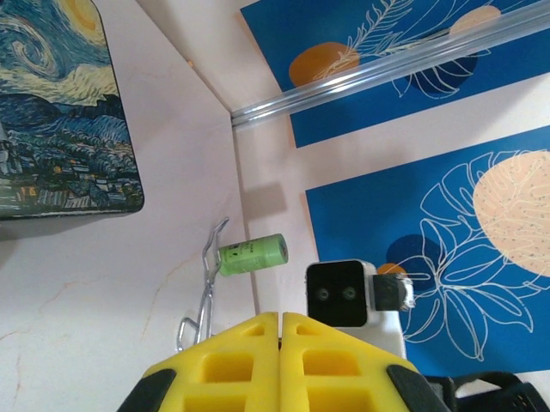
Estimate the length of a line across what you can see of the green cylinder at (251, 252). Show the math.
Real size ≈ 4.6 cm
Endpoints: (249, 241), (256, 269)
Apparent size = √((256 − 249)² + (269 − 241)²) = 29 px
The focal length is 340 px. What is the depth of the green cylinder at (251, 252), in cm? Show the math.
Distance from the camera = focal length × real size / apparent size = 340 × 4.6 / 29 = 53.9 cm
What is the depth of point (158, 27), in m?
0.589
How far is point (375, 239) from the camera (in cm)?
69.6
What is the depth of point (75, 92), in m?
0.224
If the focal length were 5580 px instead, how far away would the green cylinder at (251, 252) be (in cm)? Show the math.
Distance from the camera = focal length × real size / apparent size = 5580 × 4.6 / 29 = 885.1 cm
